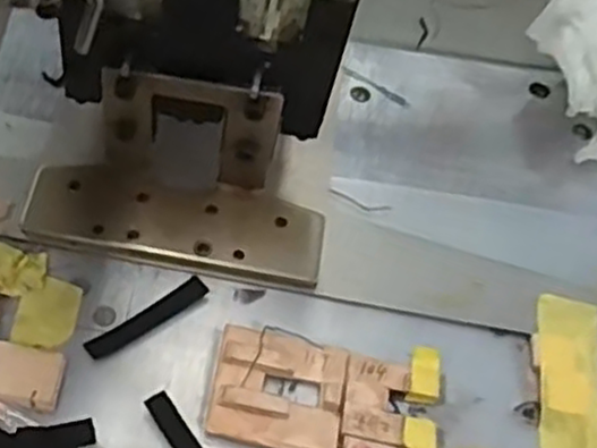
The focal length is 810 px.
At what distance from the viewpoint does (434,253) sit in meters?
0.362

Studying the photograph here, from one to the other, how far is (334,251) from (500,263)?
71mm

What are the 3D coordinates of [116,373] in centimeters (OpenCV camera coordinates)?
(-7.0, 5.8, 30.0)

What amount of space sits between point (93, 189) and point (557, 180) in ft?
0.696

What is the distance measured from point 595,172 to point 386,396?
0.162m

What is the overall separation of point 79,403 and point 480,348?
162 mm

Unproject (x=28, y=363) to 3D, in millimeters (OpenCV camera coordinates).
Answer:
(-101, 52, 287)

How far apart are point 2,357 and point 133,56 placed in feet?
0.401

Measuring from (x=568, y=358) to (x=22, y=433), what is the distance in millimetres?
213

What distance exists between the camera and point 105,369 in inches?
11.83

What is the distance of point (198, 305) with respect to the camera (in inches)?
12.71

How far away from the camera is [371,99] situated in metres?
0.405

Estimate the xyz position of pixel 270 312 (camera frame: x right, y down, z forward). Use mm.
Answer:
(-12, 36, 328)

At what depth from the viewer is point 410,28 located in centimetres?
43.6

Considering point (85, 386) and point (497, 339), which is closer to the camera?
point (85, 386)

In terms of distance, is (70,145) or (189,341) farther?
(70,145)

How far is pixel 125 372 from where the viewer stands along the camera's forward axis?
30.1 cm

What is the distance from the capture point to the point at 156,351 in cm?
30.8

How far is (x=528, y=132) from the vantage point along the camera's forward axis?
413 mm

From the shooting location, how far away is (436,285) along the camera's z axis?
13.86 inches
